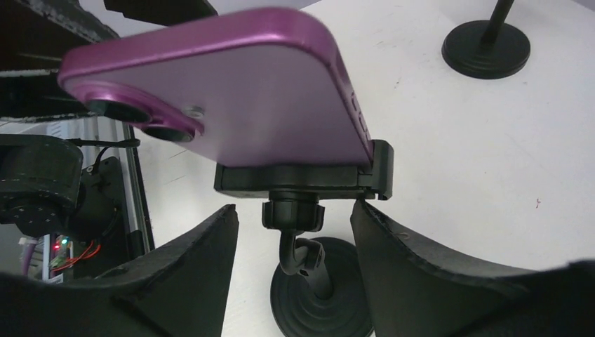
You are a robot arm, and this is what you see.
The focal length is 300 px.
- Tell me the distance from the camera to the purple phone.
- 76 mm
- I need the distance between the fingertips and the phone stand near <486, 47>.
- 428 mm
- Which way should I jog the tool to line it up with the purple phone, left or right?
- left
